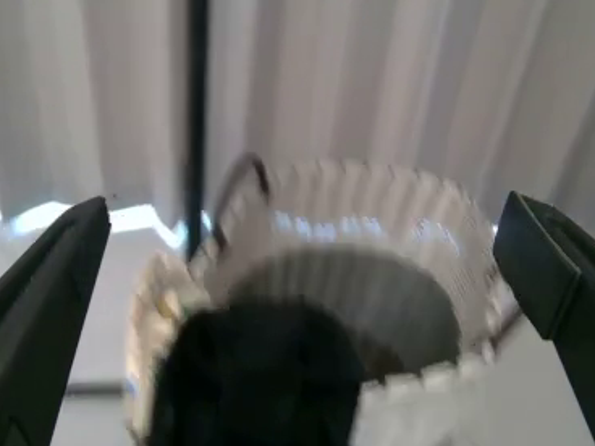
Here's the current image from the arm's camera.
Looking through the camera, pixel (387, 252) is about 0.84 meters away.
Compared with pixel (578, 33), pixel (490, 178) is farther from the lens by 0.20 meters.
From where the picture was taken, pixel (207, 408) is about 0.34 meters away.
